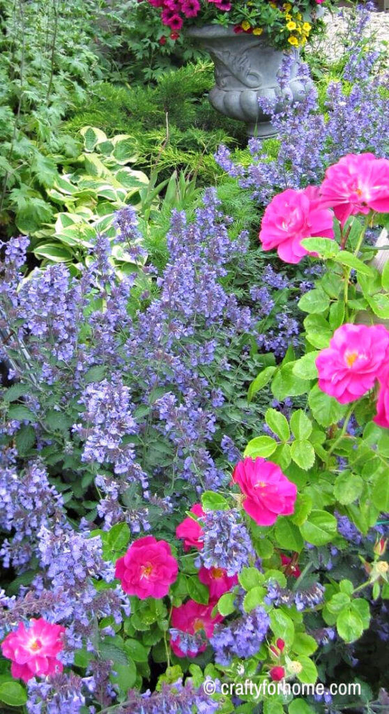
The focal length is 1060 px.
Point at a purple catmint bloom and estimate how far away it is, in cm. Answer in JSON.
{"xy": [226, 542], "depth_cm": 117.6}
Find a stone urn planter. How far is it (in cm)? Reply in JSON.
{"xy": [245, 75], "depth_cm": 307.9}
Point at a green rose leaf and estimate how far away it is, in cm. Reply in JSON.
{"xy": [325, 407], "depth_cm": 115.1}
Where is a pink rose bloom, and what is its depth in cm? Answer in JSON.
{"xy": [295, 223], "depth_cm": 120.4}
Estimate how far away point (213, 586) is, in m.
1.289
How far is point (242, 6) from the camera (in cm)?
286.3
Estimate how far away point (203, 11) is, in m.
2.946
